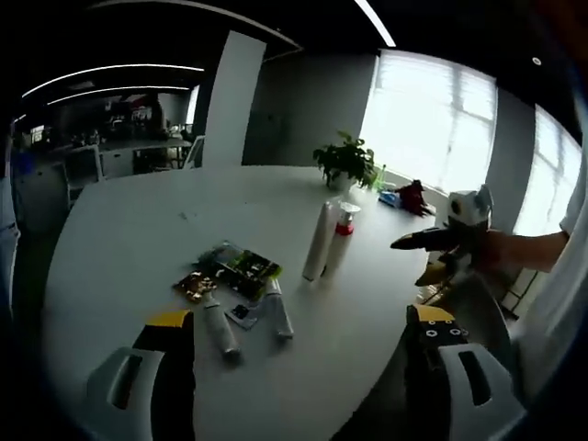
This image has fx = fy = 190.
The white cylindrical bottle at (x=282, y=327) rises 3.0 cm from the tabletop.
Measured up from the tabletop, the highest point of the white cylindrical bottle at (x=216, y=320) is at 2.8 cm.
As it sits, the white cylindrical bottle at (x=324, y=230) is 18.1 cm tall.
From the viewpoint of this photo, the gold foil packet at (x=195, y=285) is 30.2 cm away.
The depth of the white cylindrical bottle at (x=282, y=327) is 24.7 cm.
